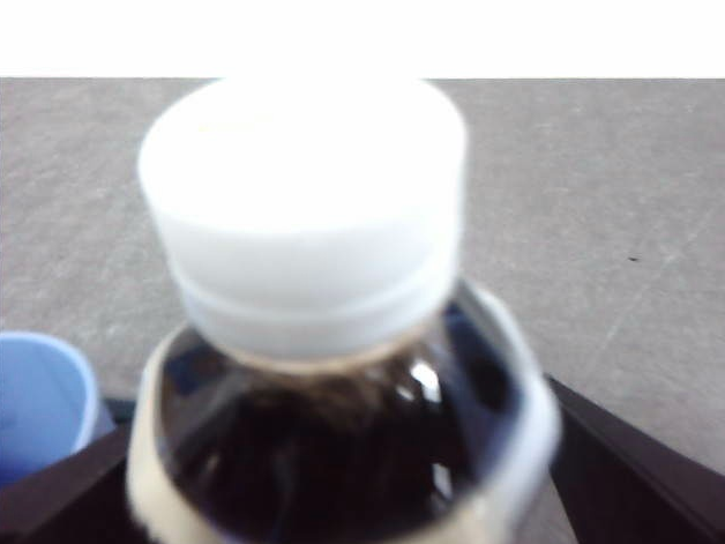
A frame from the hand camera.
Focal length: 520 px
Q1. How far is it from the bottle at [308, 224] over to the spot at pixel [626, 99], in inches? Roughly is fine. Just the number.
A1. 19

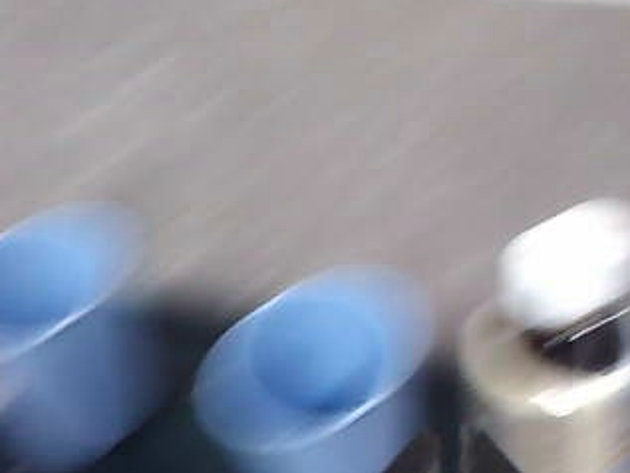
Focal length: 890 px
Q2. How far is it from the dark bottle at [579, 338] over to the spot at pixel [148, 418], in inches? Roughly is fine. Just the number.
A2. 12

